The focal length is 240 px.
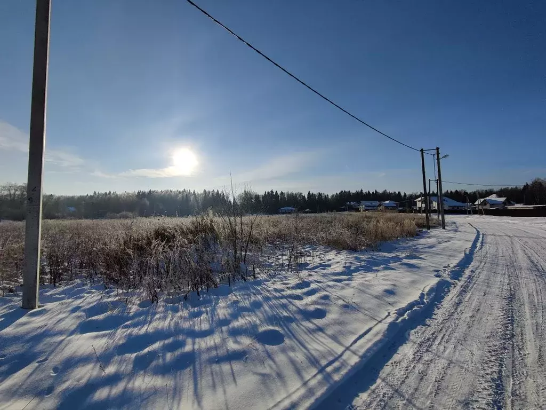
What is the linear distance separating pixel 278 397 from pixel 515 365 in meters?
2.36

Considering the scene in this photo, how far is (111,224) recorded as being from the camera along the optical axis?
11281 millimetres

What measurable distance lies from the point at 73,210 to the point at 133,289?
53073 mm

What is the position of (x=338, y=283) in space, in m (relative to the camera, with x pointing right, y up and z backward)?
(1.35, -1.62, -4.95)

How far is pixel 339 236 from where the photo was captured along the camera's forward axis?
360 inches

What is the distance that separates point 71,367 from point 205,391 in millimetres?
1360

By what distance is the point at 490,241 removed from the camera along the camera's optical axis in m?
11.1

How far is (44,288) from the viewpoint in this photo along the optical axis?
14.3ft

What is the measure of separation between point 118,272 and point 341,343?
4553mm

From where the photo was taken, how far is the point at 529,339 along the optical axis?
2812 millimetres

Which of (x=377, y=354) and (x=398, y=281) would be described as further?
(x=398, y=281)

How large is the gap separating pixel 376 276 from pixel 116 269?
568 centimetres

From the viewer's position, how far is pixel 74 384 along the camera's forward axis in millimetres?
2059

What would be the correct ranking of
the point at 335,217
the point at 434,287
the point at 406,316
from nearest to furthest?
the point at 406,316 < the point at 434,287 < the point at 335,217

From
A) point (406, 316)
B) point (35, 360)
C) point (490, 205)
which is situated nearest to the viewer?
point (35, 360)

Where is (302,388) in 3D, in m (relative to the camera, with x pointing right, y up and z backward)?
(0.26, -1.58, -2.06)

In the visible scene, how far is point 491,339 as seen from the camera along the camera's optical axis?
2844mm

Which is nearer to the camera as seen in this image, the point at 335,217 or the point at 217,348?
the point at 217,348

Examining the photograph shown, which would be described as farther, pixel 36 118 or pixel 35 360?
pixel 36 118

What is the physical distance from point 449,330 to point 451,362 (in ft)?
2.57

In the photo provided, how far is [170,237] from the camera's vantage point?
6598 mm

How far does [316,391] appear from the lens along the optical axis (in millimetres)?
2037

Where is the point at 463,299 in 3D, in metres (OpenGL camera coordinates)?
(3.25, -1.62, -4.08)
